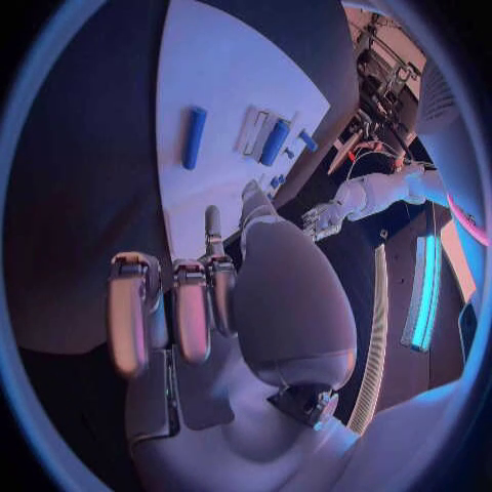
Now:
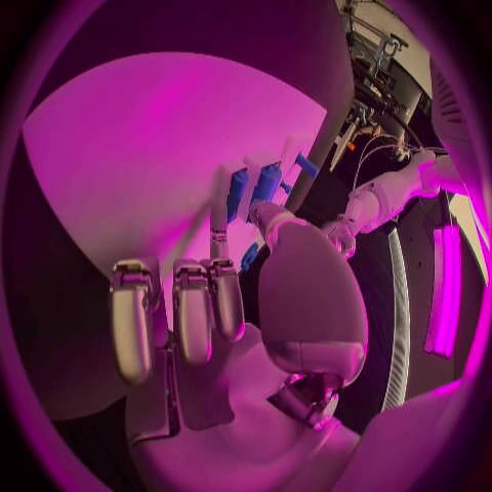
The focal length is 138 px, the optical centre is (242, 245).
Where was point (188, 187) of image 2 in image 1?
[230, 106]
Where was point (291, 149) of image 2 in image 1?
[298, 121]
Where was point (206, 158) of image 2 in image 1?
[245, 93]
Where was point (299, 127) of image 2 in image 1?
[306, 107]
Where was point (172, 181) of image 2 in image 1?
[224, 95]
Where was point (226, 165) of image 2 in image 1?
[254, 104]
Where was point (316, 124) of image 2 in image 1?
[319, 112]
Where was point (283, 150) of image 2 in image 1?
[291, 119]
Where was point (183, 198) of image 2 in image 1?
[225, 112]
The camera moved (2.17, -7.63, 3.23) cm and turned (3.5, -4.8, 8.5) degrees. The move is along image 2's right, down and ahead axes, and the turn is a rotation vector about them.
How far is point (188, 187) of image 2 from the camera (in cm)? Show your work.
Match in image 1: (230, 106)
Lens distortion: too large to triangulate
Depth by eye ≈ 9.8 cm
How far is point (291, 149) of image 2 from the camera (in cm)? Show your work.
Match in image 1: (298, 121)
Lens distortion: too large to triangulate
Depth by eye ≈ 18.4 cm
